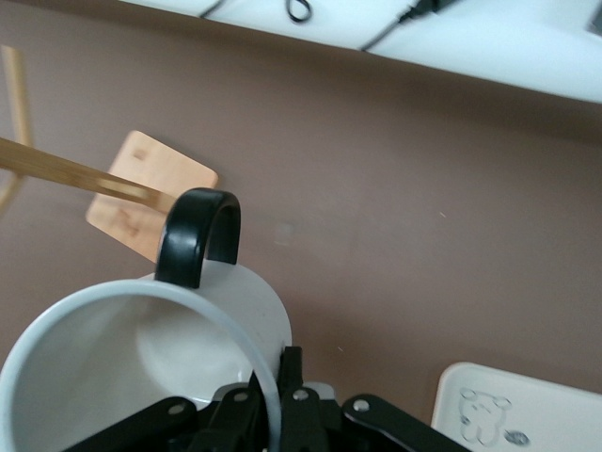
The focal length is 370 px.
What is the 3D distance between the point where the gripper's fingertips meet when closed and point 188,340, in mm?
48

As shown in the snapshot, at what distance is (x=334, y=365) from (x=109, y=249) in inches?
14.77

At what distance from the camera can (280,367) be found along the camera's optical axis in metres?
0.14

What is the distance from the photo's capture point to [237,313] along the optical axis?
0.408ft

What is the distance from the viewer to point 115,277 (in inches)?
21.50

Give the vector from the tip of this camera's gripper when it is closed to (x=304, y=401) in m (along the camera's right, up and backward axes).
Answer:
(0.010, 0.008, 0.050)

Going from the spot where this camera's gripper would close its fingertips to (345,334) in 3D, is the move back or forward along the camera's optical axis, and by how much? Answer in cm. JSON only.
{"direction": "forward", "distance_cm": 32.6}

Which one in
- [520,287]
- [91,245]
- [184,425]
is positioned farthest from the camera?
[91,245]

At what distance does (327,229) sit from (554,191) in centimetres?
29.7

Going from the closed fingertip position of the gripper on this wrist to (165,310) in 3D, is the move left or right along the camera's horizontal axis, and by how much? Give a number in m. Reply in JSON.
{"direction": "left", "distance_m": 0.054}

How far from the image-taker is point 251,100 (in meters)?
0.54

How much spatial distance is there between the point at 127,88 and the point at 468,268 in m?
0.57

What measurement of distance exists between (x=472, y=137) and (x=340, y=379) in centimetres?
37.1

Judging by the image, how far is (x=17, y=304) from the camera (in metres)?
0.57

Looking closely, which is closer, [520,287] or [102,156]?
[520,287]

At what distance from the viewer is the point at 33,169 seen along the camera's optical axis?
1.089 feet

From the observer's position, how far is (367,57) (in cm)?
51.8

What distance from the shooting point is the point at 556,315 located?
454mm

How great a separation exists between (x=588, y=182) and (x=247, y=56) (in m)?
0.50

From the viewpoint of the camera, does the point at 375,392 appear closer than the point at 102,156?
Yes

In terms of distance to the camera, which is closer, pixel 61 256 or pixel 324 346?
pixel 324 346

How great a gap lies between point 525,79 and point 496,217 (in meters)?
0.19

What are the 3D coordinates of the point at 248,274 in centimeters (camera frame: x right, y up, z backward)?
(-2.6, -2.1, -17.3)

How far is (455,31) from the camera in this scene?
507 millimetres

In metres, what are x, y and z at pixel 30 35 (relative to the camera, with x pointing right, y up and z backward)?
(-0.457, 0.325, -0.606)

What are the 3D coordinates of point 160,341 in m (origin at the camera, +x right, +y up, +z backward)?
(-0.069, -0.053, -0.173)

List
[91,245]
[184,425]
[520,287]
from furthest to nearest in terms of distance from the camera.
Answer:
[91,245] → [520,287] → [184,425]
